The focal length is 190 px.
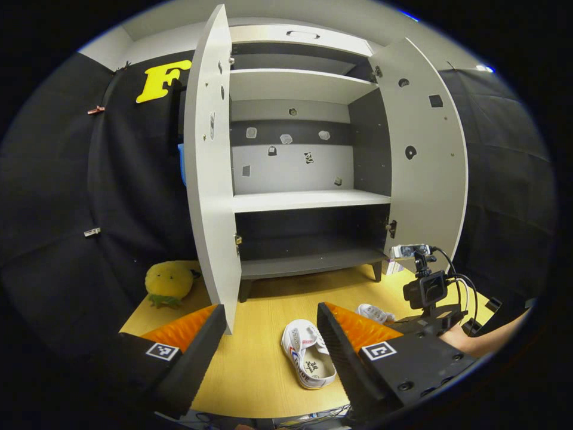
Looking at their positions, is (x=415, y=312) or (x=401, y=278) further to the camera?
(x=401, y=278)

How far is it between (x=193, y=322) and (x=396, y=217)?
1.840 ft

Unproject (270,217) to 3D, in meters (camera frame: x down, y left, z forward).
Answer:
(0.012, 0.061, 0.742)

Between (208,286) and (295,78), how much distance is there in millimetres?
664

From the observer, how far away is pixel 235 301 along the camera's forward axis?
348 millimetres

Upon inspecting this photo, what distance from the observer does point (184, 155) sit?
0.180 metres

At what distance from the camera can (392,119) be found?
0.430 metres

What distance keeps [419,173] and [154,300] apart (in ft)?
2.830

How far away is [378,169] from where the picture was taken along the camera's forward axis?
0.576 metres

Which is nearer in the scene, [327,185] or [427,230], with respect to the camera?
[427,230]

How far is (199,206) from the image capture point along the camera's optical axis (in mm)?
197

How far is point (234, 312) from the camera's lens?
0.318m

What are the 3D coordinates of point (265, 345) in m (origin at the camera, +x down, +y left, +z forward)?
(0.347, 0.040, 0.348)

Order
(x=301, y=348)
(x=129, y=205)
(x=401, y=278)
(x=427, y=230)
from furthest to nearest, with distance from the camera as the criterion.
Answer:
(x=129, y=205) > (x=401, y=278) > (x=427, y=230) > (x=301, y=348)

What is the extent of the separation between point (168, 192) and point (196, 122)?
689 millimetres

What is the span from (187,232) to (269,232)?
378 mm

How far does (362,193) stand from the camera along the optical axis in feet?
2.110

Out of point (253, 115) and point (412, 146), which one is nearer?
point (412, 146)

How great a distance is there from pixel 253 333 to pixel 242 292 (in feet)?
0.505

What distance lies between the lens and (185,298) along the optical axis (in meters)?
0.503

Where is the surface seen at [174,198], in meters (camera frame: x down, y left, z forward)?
(-0.085, 0.491, 0.736)

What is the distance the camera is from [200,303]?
491 millimetres

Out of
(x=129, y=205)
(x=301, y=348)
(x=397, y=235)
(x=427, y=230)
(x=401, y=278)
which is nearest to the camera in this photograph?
(x=301, y=348)
